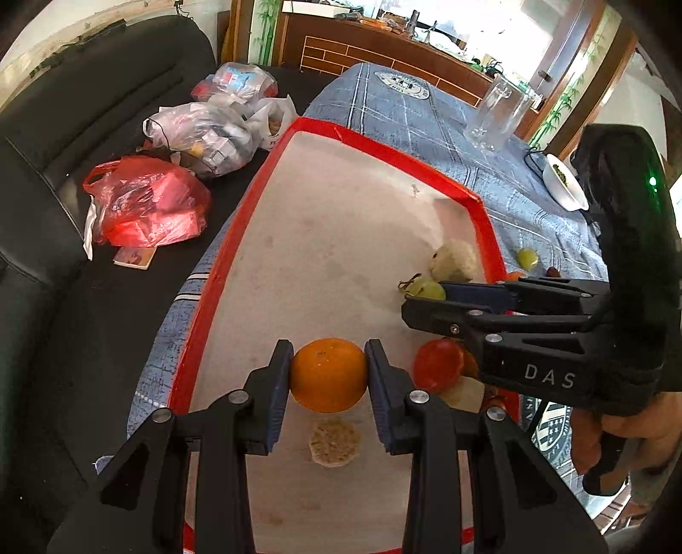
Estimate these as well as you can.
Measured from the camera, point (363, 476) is 115 mm away.
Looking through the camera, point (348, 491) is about 110 mm away.
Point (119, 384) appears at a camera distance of 373 mm.
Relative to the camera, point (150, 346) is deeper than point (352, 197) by 218 mm.
